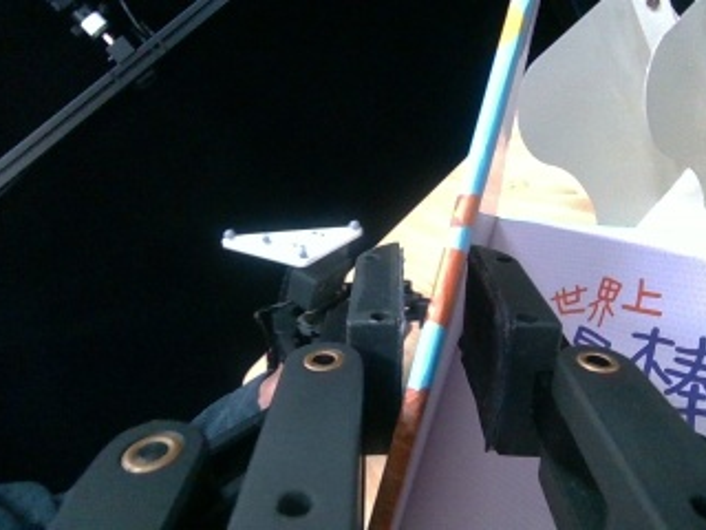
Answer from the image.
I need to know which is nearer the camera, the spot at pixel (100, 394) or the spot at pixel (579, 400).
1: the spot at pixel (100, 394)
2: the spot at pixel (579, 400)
2
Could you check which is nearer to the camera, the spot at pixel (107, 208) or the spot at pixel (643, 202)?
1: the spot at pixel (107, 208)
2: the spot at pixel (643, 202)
2
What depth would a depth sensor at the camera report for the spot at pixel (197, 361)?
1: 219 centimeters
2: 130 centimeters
2
